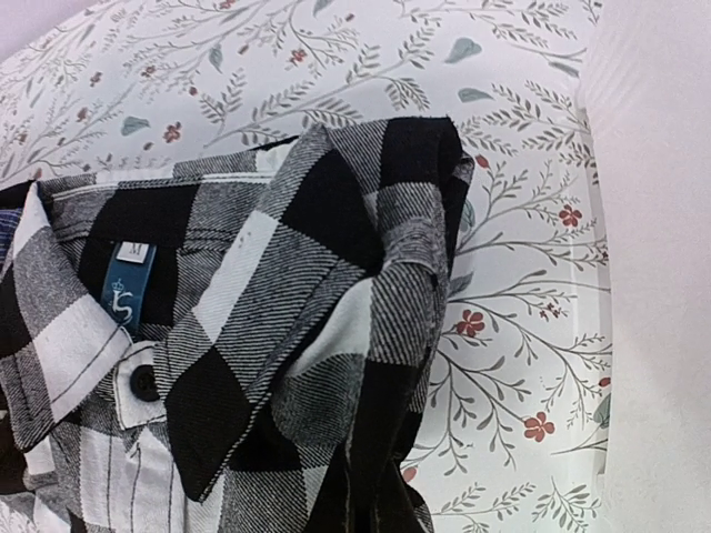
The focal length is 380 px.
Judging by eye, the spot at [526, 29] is 225mm from the camera.
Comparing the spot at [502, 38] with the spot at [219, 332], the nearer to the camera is the spot at [219, 332].
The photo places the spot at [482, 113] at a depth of 219mm.
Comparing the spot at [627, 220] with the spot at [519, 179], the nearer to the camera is the spot at [627, 220].
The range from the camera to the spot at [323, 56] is 240mm.
